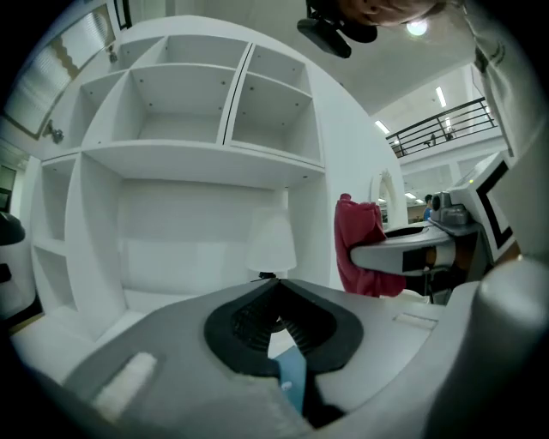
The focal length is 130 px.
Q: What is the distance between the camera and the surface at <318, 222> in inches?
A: It's roughly 14.7 inches from the lens.
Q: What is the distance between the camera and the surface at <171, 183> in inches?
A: It's roughly 15.1 inches from the lens.
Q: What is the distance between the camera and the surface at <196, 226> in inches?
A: It's roughly 16.5 inches from the lens.
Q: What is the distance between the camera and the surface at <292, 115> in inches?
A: It's roughly 17.7 inches from the lens.
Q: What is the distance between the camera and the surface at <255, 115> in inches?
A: It's roughly 17.7 inches from the lens.
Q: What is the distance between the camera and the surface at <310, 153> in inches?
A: It's roughly 15.2 inches from the lens.
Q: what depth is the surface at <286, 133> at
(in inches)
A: Close to 21.3 inches.
